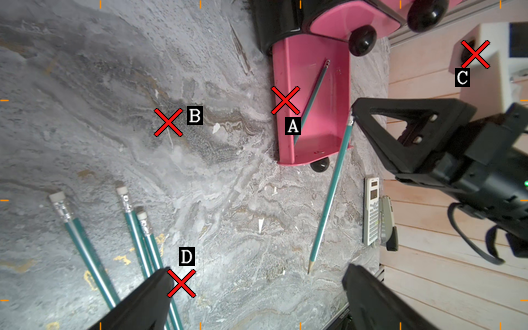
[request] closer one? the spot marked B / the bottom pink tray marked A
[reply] the spot marked B
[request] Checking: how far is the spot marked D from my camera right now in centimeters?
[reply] 18cm
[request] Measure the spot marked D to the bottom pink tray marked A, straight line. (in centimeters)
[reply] 22cm
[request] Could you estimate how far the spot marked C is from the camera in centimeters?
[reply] 16cm
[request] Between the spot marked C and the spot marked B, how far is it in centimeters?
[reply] 27cm
